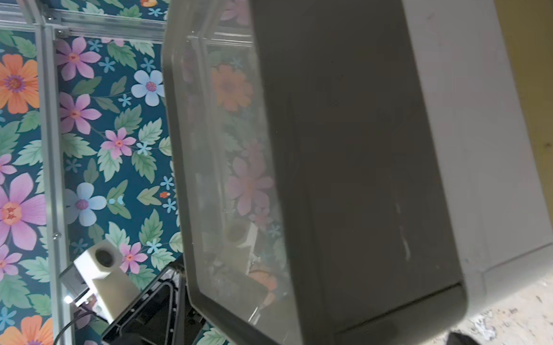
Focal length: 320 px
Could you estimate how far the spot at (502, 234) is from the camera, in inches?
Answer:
Roughly 5.2 in
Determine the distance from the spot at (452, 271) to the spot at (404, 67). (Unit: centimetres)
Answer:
Roughly 7.5 cm
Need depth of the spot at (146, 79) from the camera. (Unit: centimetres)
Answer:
Roughly 86.0 cm
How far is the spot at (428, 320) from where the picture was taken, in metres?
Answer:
Roughly 0.107 m
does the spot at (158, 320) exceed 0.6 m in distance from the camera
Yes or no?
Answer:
No
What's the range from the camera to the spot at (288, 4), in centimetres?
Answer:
Roughly 10.6 cm
